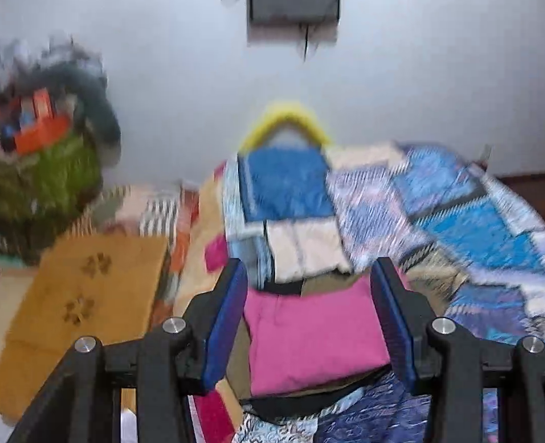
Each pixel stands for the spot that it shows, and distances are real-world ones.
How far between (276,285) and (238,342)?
5.85 inches

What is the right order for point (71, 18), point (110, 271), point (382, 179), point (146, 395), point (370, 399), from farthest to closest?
point (71, 18), point (382, 179), point (110, 271), point (370, 399), point (146, 395)

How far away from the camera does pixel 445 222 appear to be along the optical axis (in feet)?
2.106

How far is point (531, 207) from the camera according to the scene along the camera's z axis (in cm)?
149.8

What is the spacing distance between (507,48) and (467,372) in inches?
80.17

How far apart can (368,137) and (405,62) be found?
44.5 cm

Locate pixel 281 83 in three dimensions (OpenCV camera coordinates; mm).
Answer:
(33, -641, 1367)

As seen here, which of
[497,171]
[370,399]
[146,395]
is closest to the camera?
[146,395]

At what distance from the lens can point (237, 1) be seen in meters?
1.141

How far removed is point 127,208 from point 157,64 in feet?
2.638

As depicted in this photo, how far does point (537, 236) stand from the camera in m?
0.512

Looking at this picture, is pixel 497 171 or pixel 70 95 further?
pixel 497 171

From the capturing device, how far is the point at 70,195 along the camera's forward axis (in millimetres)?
1176

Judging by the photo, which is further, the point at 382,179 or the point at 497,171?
the point at 497,171

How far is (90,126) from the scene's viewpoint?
4.224ft

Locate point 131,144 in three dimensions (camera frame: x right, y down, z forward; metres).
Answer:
(-0.744, -0.376, 1.486)

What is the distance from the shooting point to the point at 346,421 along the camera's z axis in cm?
32.3

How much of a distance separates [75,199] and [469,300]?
145.2cm

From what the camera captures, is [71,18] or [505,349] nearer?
[505,349]

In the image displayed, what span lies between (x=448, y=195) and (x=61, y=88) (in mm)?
1542

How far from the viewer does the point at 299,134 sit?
1.497 meters

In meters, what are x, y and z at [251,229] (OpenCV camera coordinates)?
(-0.044, 0.017, 0.662)

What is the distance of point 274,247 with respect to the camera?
0.635m
